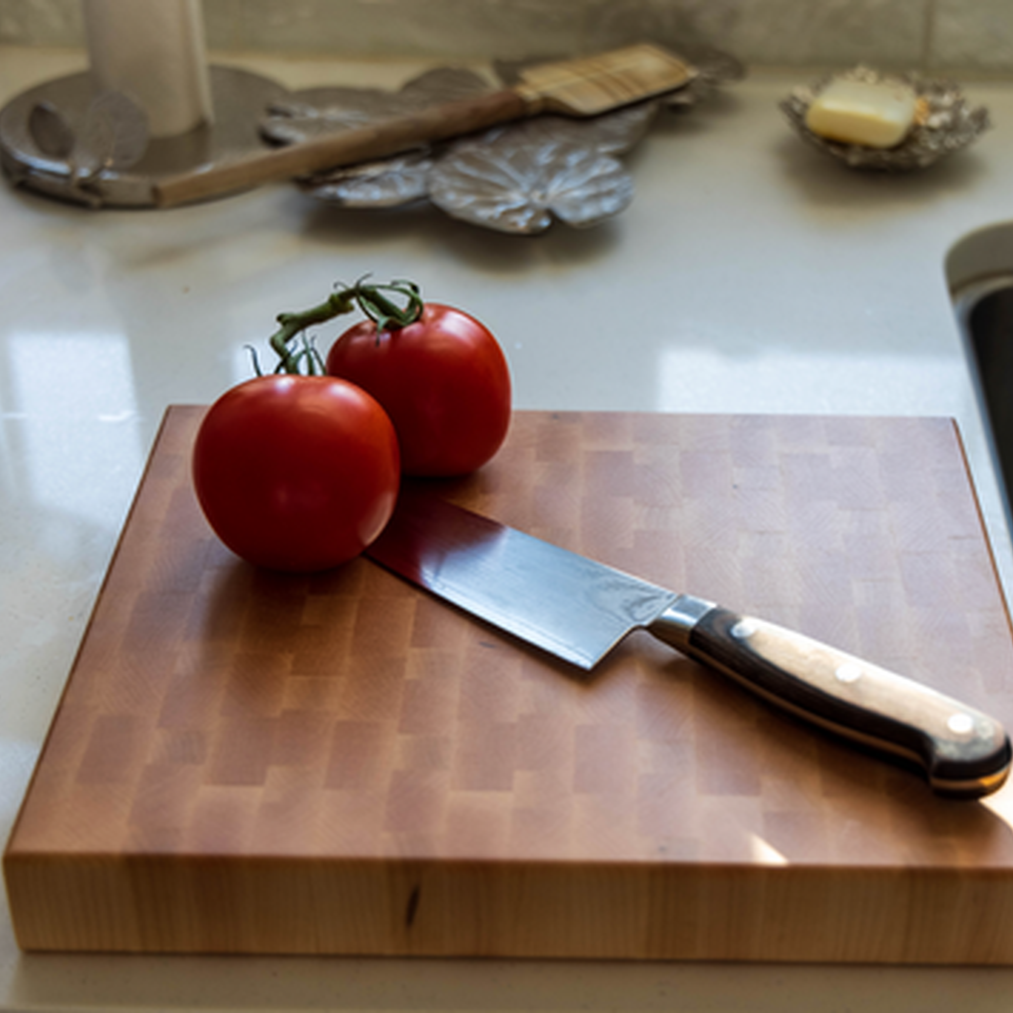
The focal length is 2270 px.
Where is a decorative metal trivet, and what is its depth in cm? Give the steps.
Pixel: (492, 158)
Edges: (275, 141), (737, 78)
Size in pixels = sqrt((737 - 275)^2 + (141 - 78)^2) = 466 px
Physical size ≈ 24.9 cm
Depth = focal length * physical size / size in pixels = 2270 * 24.9 / 466 = 121.3 cm
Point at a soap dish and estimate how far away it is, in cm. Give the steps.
Pixel: (923, 138)
Edges: (786, 115), (988, 126)
Size in pixels = sqrt((988 - 786)^2 + (126 - 115)^2) = 202 px
Physical size ≈ 11.3 cm
Depth = focal length * physical size / size in pixels = 2270 * 11.3 / 202 = 127.0 cm
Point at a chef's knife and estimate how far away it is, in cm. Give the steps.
Pixel: (689, 626)
Edges: (386, 529), (1008, 757)
Size in pixels = sqrt((1008 - 386)^2 + (757 - 529)^2) = 662 px
Physical size ≈ 26.0 cm
Depth = focal length * physical size / size in pixels = 2270 * 26.0 / 662 = 89.2 cm
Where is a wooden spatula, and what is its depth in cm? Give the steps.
Pixel: (449, 121)
Edges: (158, 195), (683, 64)
Size in pixels = sqrt((683 - 158)^2 + (195 - 64)^2) = 541 px
Physical size ≈ 30.4 cm
Depth = focal length * physical size / size in pixels = 2270 * 30.4 / 541 = 127.6 cm
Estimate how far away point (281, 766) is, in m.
0.847
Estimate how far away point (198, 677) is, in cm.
87.6
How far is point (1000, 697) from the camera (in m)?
0.878
